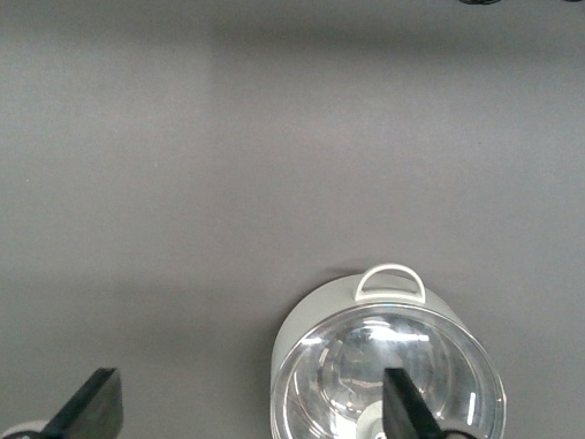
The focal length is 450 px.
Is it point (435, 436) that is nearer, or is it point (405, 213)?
point (435, 436)

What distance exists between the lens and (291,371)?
46.1 cm

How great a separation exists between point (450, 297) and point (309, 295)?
0.187 metres

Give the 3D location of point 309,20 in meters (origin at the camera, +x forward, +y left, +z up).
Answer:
(0.544, -0.020, 0.242)

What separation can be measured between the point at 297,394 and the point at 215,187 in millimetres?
267

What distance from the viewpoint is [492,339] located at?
58.8cm

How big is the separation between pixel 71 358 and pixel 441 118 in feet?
1.900

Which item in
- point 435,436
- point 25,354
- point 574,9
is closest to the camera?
point 435,436

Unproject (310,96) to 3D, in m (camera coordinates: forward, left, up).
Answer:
(0.553, -0.021, 0.152)

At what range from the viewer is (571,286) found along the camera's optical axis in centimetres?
58.1

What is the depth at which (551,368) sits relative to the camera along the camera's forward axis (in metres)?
0.593

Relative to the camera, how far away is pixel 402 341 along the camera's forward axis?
549 millimetres

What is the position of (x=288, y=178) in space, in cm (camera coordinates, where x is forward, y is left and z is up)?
(56.4, 0.6, 5.2)

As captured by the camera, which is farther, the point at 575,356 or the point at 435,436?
the point at 575,356

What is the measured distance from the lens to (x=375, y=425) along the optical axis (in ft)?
1.340

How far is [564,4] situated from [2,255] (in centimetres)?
77.3

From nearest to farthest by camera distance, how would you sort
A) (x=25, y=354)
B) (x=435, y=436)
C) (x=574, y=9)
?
(x=435, y=436)
(x=574, y=9)
(x=25, y=354)

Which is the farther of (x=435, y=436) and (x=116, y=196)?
(x=116, y=196)

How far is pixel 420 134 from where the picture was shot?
559mm

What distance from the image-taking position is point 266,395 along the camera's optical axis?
0.597m

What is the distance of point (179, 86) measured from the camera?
55.1cm

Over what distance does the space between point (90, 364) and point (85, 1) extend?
471 mm

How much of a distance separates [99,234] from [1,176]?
0.148m
